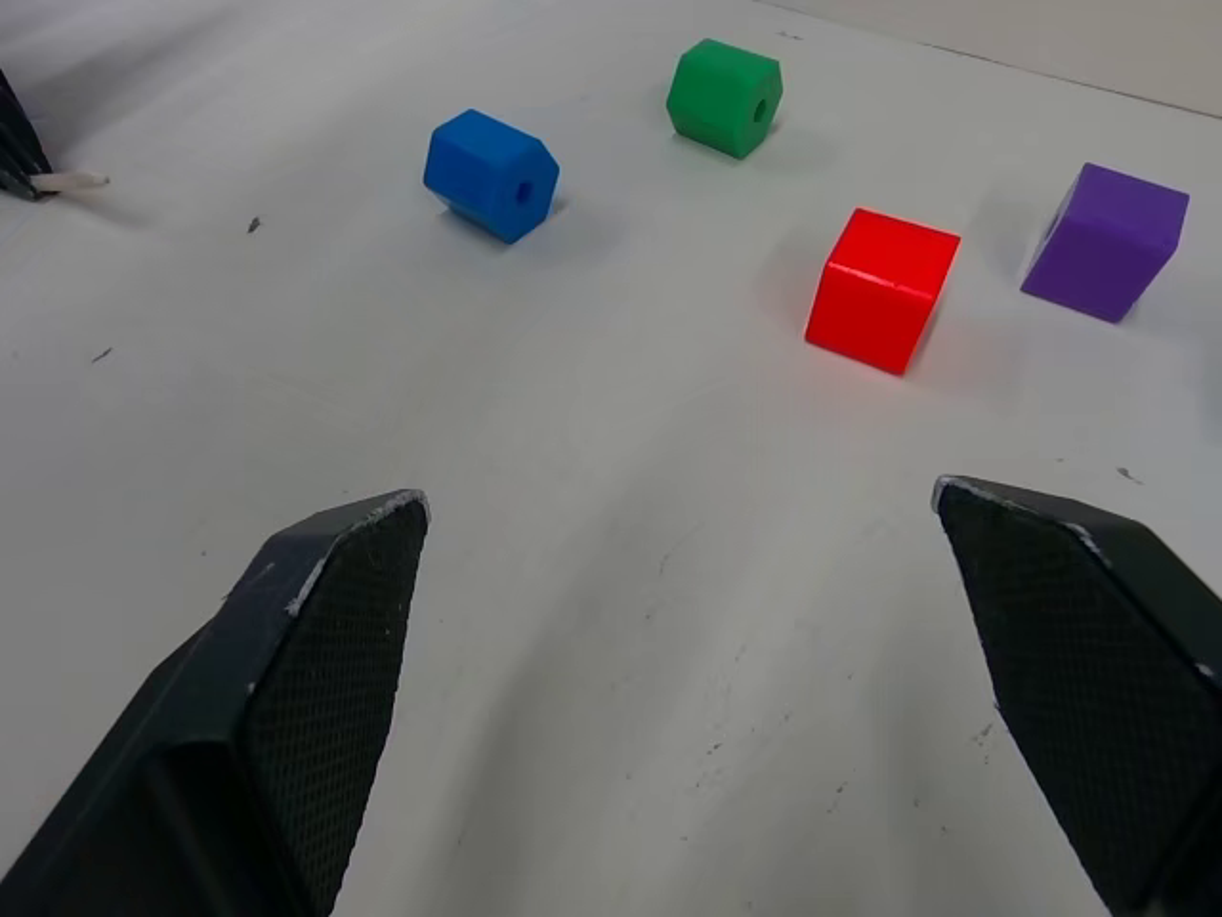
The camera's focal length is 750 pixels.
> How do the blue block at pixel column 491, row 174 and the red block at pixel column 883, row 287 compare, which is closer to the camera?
The red block.
